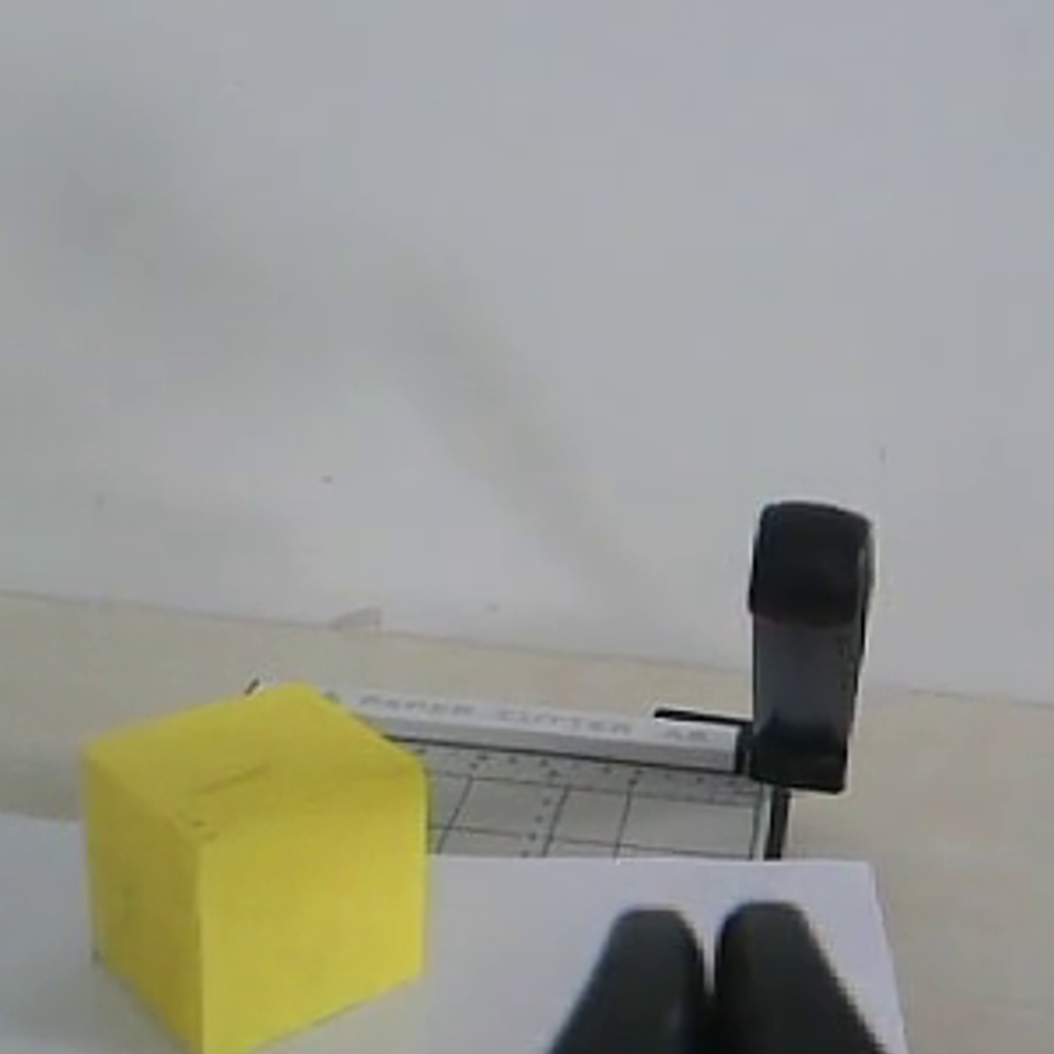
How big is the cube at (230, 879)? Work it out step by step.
Actual span ≈ 8.8 cm
Opposite edges: (91, 918), (425, 827)
Apparent span = √((425 − 91)² + (918 − 827)²) = 346 px
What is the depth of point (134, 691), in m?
0.66
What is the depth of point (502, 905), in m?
0.48
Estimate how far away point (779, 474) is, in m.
0.67
